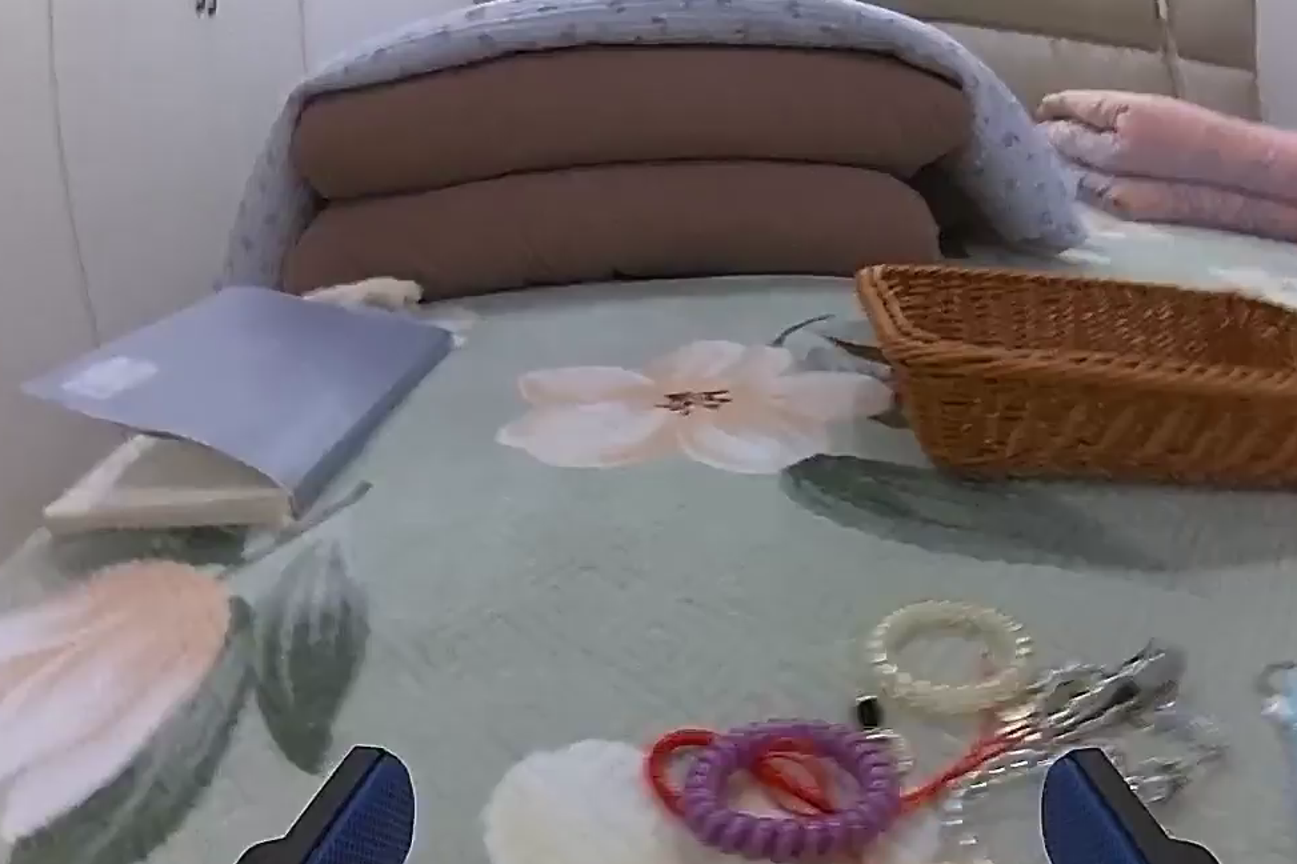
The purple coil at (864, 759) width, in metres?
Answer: 0.054 metres
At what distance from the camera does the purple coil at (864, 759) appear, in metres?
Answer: 0.203 metres
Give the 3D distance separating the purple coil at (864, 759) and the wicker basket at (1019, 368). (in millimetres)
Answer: 171 millimetres
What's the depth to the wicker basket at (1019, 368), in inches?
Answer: 11.7 inches
